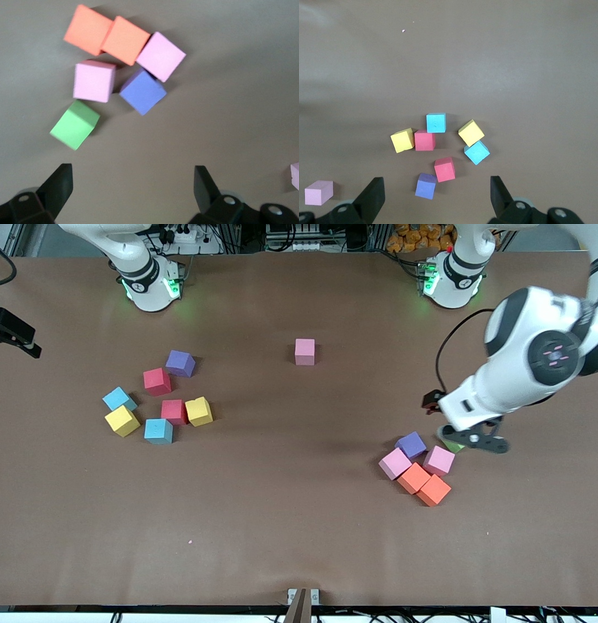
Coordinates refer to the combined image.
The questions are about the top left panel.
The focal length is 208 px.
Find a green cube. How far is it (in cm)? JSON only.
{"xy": [74, 125], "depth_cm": 38.0}
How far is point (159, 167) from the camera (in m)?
0.479
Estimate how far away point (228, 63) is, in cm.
41.8
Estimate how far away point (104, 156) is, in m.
0.467
